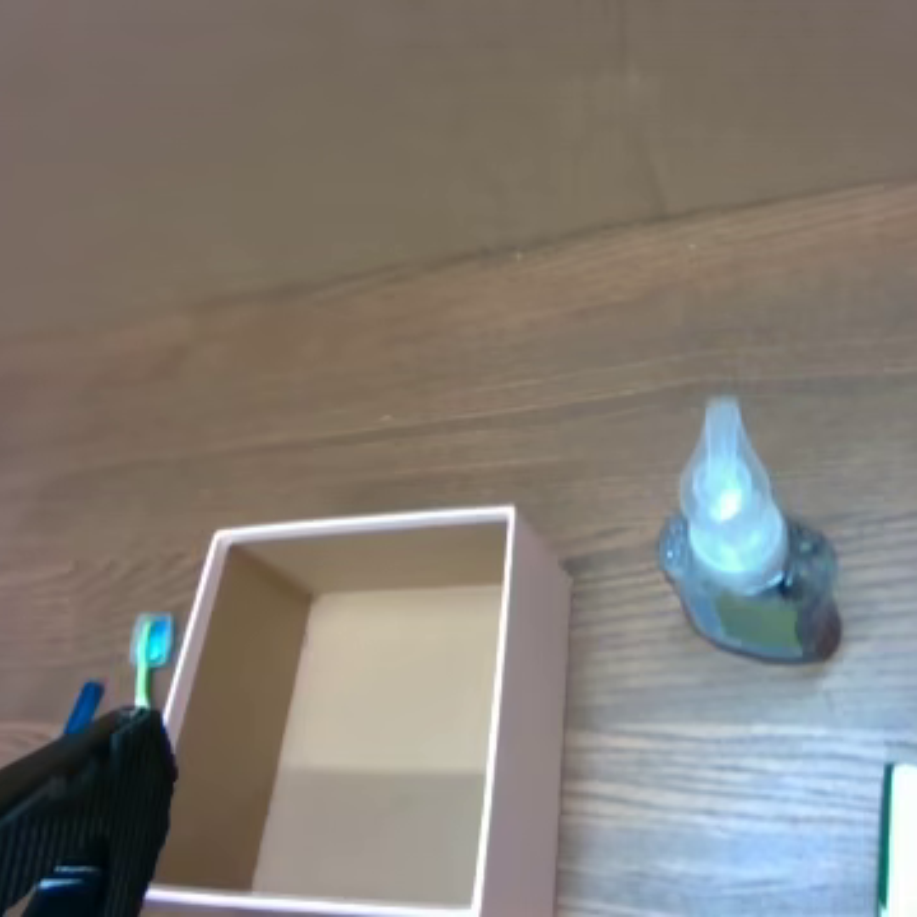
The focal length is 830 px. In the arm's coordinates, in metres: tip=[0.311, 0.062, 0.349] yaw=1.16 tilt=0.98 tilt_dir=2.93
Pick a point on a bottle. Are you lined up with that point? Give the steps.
Bottle: pixel (745, 551)
Where the gripper would land, going straight down: (769, 891)
Gap right in the image ≈ 0.014 m (measured parallel to the ground, though from here the point appears left of the landing spot)
Gap up in the image ≈ 0.124 m
Image right, in the arm's axes = (cos(yaw), sin(yaw)) = (cos(1.16), sin(1.16)) = (0.399, 0.917)
Image up, in the arm's axes = (-sin(yaw), cos(yaw)) = (-0.917, 0.399)
Move = gap right × image right + gap up × image up = 0.014 × (0.399, 0.917) + 0.124 × (-0.917, 0.399) = (-0.108, 0.062) m
New position = tip + move = (0.311, 0.062) + (-0.108, 0.062) = (0.203, 0.124) m
Length of the move = √((-0.108)² + 0.062²) = 0.125 m
Lined up (within 0.02 m)? 0.125 ≥ 0.02, so no
